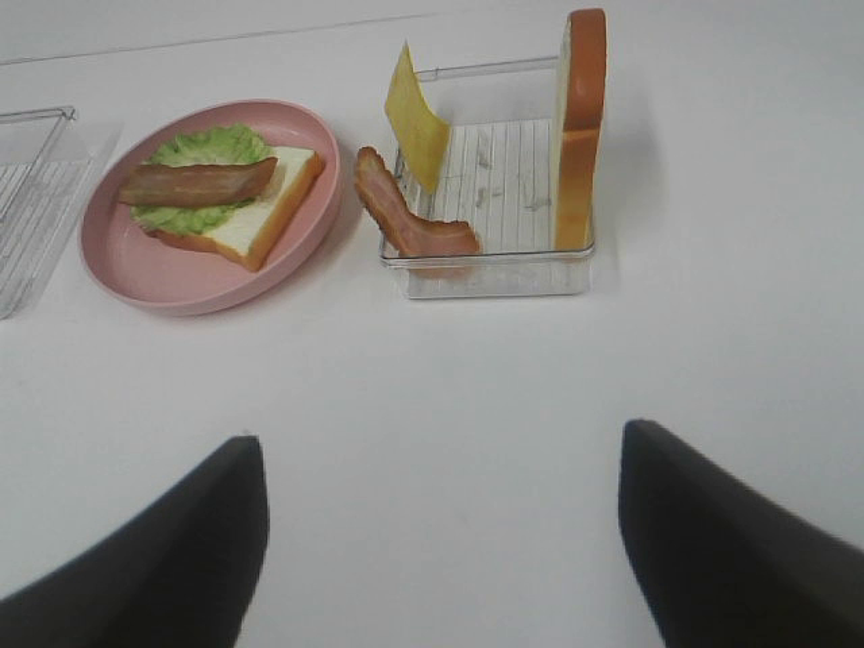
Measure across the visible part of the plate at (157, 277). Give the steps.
Actual span ≈ 20.0 cm
Edges: (90, 271), (336, 147)
Span in pixels = sqrt((336 - 90)^2 + (271 - 147)^2) = 275 px
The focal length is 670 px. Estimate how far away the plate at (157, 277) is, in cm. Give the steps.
Depth = focal length * actual span / span in pixels = 670 * 20.0 / 275 = 48.7 cm
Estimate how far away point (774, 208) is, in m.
0.44
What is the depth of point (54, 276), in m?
0.53
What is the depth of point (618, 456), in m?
0.37
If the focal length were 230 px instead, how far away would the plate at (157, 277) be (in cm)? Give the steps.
Depth = focal length * actual span / span in pixels = 230 * 20.0 / 275 = 16.7 cm
